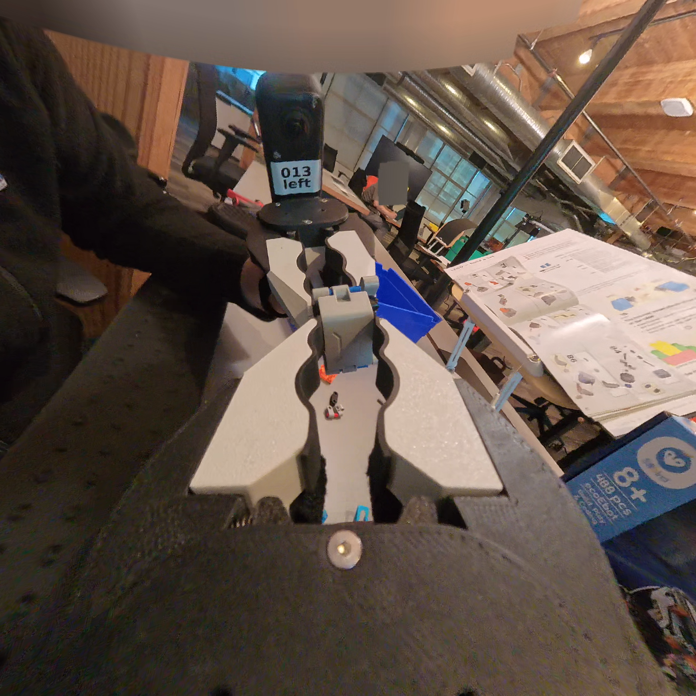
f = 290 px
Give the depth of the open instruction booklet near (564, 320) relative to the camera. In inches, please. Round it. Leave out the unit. 17
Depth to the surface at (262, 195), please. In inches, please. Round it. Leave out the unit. 44
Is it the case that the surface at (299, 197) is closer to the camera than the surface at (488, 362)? Yes
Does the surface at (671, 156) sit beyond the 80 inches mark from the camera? Yes
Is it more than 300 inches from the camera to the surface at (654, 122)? No
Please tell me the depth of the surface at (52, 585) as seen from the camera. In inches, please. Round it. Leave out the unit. 6
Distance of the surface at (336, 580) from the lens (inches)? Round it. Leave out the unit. 2
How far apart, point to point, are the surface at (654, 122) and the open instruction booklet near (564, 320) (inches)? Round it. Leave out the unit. 233
